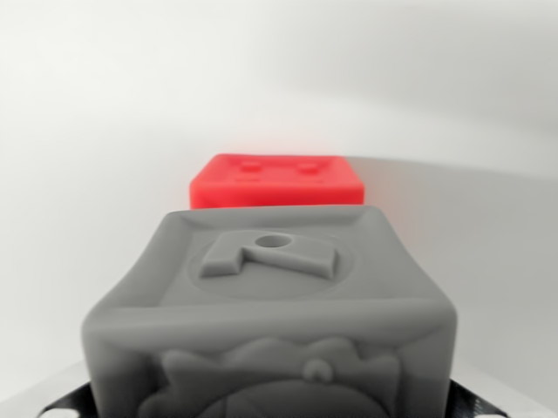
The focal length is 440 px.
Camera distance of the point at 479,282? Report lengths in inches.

7.8in.

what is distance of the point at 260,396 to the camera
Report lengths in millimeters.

72mm.

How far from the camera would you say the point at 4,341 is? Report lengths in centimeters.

20.8cm.

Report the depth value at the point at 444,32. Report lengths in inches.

6.6in.

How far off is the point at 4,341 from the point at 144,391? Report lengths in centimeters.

17.6cm.

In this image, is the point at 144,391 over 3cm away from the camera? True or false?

True.

